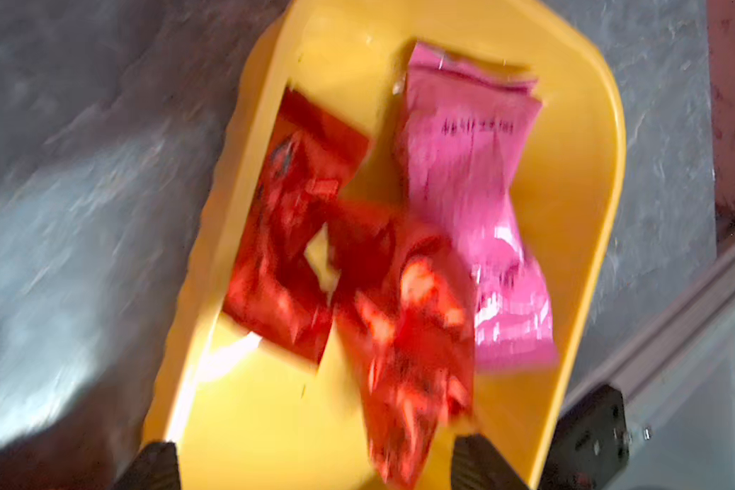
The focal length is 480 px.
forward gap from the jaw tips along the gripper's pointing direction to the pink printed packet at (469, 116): 12 cm
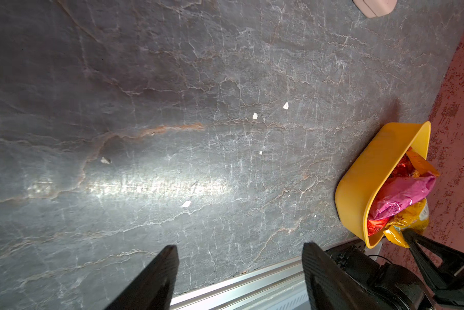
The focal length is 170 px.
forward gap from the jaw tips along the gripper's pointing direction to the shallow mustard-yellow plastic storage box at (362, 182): 19 cm
